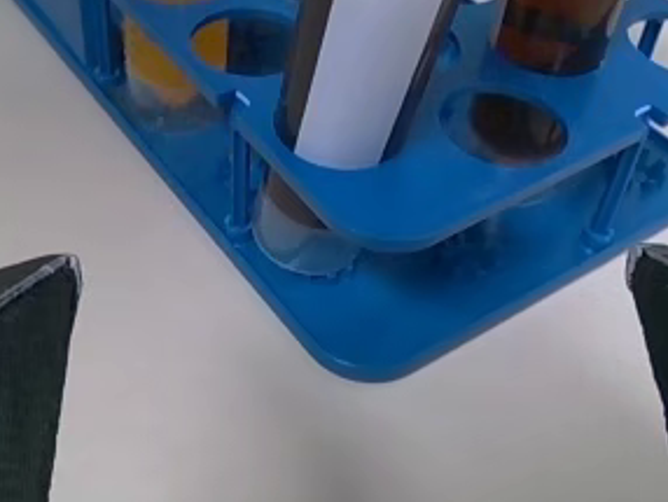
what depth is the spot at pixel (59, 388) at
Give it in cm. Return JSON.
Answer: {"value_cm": 9.4}
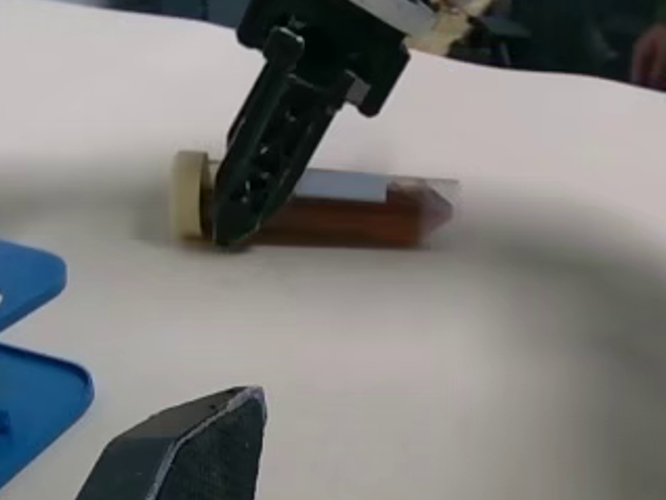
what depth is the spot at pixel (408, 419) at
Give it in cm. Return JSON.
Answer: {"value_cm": 25.0}
